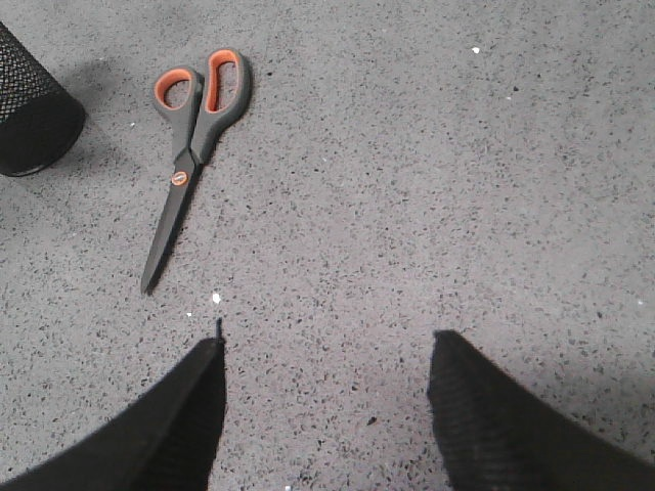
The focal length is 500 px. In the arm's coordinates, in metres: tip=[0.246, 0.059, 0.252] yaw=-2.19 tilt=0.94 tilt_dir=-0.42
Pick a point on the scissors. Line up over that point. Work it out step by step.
Scissors: pixel (199, 122)
Going straight down, the gripper lands at: (417, 455)
Gap right in the picture ≈ -0.124 m
Gap up in the picture ≈ 0.224 m
Picture right, in the arm's axes = (cos(yaw), sin(yaw)) = (cos(-2.19), sin(-2.19)) = (-0.580, -0.814)
Picture up, in the arm's axes = (-sin(yaw), cos(yaw)) = (0.814, -0.580)
Move = gap right × picture right + gap up × picture up = -0.124 × (-0.580, -0.814) + 0.224 × (0.814, -0.580) = (0.254, -0.029) m
New position = tip + move = (0.246, 0.059) + (0.254, -0.029) = (0.500, 0.030) m
Distance to move = √(0.254² + (-0.029)²) = 0.256 m
Lined up before the move (within 0.02 m)? 0.256 ≥ 0.02, so no
